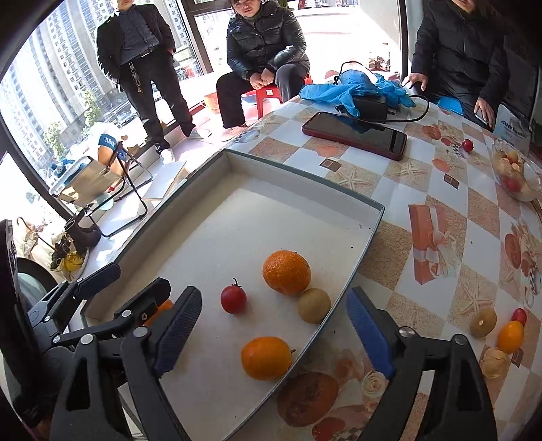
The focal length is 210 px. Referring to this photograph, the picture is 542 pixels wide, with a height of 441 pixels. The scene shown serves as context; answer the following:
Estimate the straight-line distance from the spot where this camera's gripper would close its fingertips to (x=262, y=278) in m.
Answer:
0.056

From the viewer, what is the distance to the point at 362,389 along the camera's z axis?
115 millimetres

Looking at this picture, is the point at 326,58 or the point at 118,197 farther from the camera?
the point at 118,197

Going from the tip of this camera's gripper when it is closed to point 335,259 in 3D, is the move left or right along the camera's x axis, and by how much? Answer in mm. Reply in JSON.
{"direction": "right", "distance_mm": 54}

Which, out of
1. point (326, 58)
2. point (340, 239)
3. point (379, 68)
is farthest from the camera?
point (326, 58)

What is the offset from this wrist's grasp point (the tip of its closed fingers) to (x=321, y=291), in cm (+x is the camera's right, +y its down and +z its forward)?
(3.5, 0.8, 1.7)

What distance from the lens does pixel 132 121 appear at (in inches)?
54.81

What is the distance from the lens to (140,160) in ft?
4.512

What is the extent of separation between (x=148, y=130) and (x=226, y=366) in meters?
1.587

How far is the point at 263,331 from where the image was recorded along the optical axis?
157 mm

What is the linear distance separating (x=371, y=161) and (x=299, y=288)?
0.638 feet

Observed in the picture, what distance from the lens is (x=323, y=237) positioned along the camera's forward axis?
194mm

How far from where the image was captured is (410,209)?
0.192 m

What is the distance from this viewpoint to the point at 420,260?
0.160 m

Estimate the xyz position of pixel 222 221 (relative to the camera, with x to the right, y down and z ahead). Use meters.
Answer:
(-0.057, -0.012, 0.229)

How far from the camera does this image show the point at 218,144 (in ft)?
4.532

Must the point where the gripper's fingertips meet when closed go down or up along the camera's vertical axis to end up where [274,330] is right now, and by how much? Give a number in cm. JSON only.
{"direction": "down", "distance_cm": 4.3}

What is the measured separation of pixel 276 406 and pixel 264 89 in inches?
62.04

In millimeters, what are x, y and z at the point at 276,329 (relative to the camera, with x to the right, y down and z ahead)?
(3, 79, 156)

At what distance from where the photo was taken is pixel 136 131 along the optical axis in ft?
4.621

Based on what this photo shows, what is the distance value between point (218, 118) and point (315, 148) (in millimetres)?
1644

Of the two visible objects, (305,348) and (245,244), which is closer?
(305,348)

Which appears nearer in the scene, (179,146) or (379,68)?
(379,68)

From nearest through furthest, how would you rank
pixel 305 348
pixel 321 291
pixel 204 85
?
pixel 305 348
pixel 321 291
pixel 204 85

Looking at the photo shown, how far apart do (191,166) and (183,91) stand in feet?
3.266

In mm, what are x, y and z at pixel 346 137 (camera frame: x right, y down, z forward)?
(106, -136, 269)

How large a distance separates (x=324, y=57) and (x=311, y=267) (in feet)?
5.663
